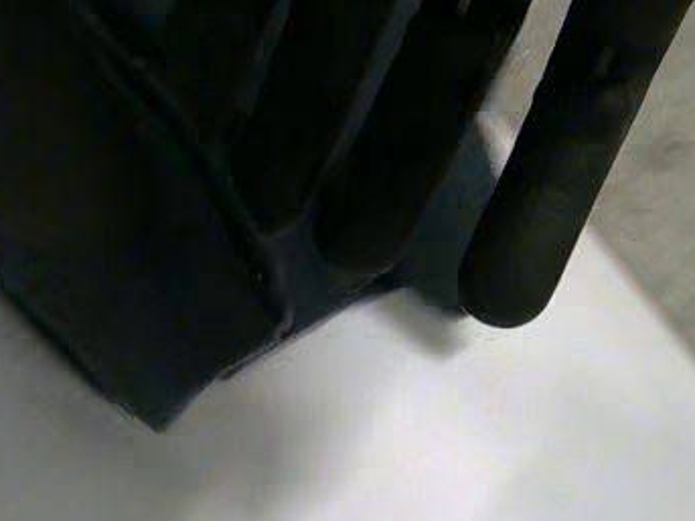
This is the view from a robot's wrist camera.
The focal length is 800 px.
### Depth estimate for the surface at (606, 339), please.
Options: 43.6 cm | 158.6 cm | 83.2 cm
43.6 cm

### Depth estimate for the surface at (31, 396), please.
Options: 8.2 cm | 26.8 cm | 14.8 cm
14.8 cm

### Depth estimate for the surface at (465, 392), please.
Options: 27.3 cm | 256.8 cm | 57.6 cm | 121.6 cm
27.3 cm

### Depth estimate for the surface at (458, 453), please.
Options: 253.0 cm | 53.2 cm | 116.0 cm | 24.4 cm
24.4 cm

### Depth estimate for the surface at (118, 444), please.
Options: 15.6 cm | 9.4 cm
15.6 cm

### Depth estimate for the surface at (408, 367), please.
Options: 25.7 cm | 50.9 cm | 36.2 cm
25.7 cm

